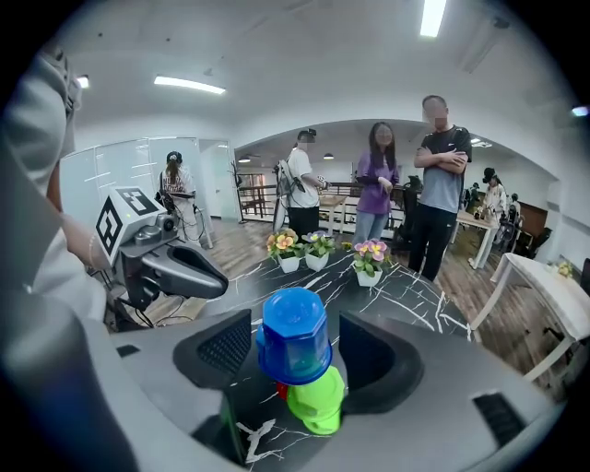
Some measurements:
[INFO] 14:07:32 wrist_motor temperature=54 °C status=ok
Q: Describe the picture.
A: A fisheye view shows gripper jaws around a blue and lime green plastic object on a dark table with three small potted flowers, while several people stand in the room behind.
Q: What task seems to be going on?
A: A gripper seems to be grasping or placing a blue and green plastic object.
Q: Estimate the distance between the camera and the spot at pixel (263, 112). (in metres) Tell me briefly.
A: It's about 2.37 m away.
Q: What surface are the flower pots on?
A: A black table with white marble-like veins
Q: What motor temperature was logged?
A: 54 °C
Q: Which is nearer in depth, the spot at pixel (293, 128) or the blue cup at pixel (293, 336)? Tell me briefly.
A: Going with the blue cup at pixel (293, 336).
